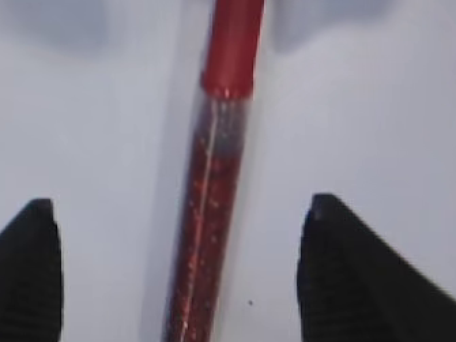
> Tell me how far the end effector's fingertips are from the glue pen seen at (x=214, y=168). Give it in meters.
0.054 meters
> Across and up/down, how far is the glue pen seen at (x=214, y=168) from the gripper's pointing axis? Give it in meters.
right 0.011 meters, down 0.021 meters
